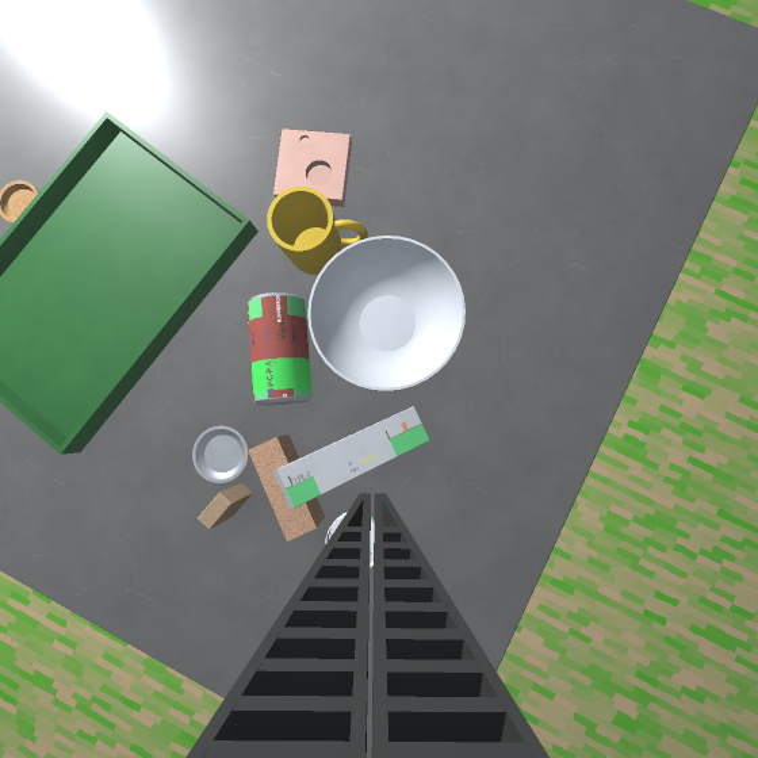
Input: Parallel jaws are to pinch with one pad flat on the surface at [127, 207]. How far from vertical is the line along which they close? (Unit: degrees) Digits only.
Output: 0
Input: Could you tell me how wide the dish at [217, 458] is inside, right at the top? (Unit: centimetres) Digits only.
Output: 6
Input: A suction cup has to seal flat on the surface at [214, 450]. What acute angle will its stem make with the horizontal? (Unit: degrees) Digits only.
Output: 90
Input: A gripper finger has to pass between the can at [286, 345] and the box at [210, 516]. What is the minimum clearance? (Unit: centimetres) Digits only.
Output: 10
